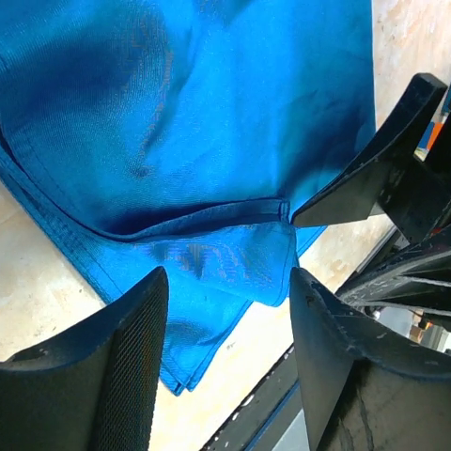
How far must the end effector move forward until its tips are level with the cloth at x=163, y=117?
66 millimeters
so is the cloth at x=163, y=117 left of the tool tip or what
yes
